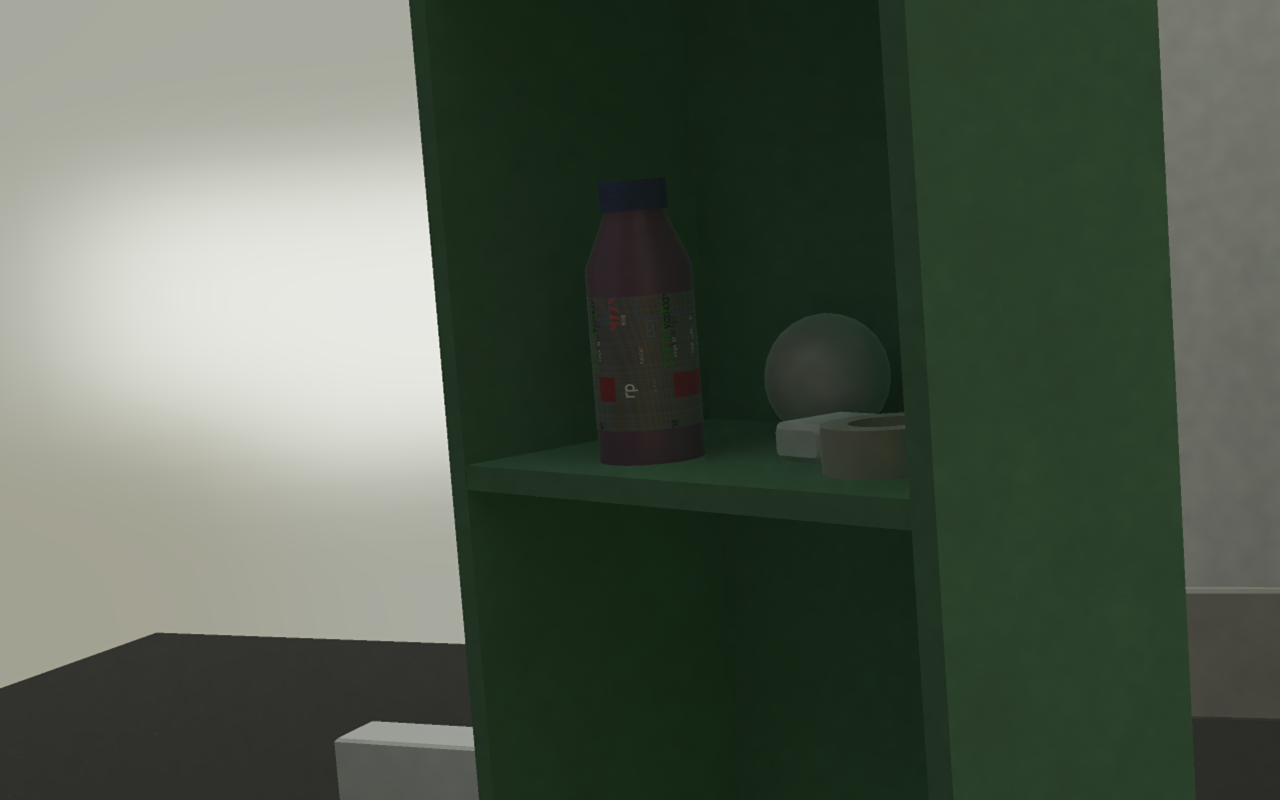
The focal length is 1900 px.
Q1. the depth at the ball seen at (826, 368)? Use cm. Answer in a sentence.
A1. Seen from the camera, the ball seen at (826, 368) lies at a depth of 82.9 centimeters.

Q2. Find the difference in distance from the camera, pixel (1244, 42) versus pixel (727, 703). Use cm. Answer in a sentence.
A2. Pixel (1244, 42) sits deeper in the scene than pixel (727, 703), by 392.5 centimeters.

Q3. Estimate depth: the bottle seen at (643, 331). Use cm. Answer in a sentence.
A3. The camera sees the bottle seen at (643, 331) at a depth of 81.5 centimeters.

Q4. Okay, pixel (838, 734) versus pixel (943, 127): which one's closer to the camera? Answer in a sentence.
A4. In the comparison between pixel (838, 734) and pixel (943, 127), the closer to the camera is pixel (943, 127).

